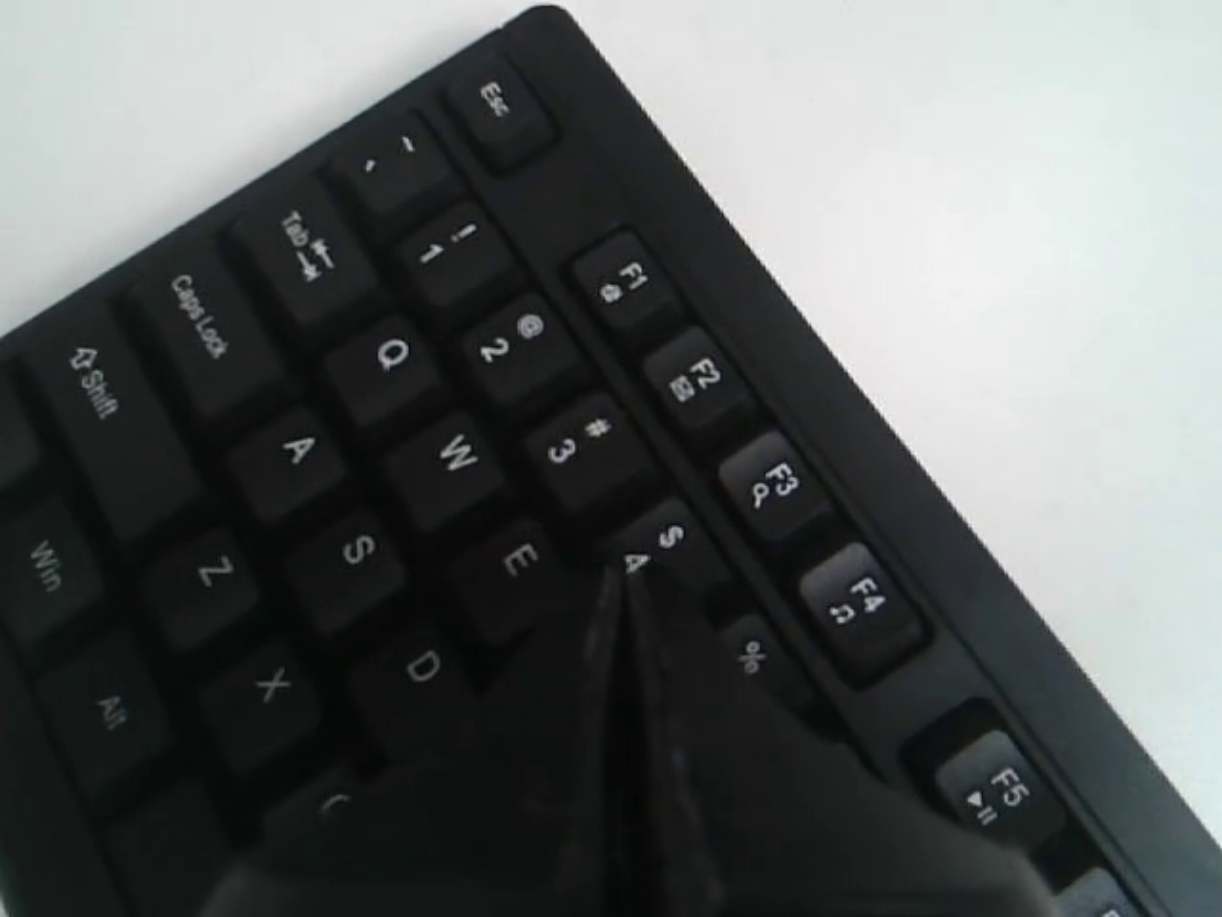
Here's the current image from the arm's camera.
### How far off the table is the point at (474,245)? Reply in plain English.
Its height is 1.8 centimeters.

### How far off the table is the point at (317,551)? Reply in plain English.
It's 1.8 centimeters up.

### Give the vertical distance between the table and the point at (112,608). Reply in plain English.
Its height is 1.7 centimeters.

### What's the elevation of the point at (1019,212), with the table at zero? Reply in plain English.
Its height is 0.0 centimeters.

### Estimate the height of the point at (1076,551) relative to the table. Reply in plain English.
It's 0.0 centimeters up.

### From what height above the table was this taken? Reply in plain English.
The camera is at 14.9 centimeters.

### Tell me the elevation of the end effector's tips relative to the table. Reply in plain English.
The drop is 2.5 centimeters.

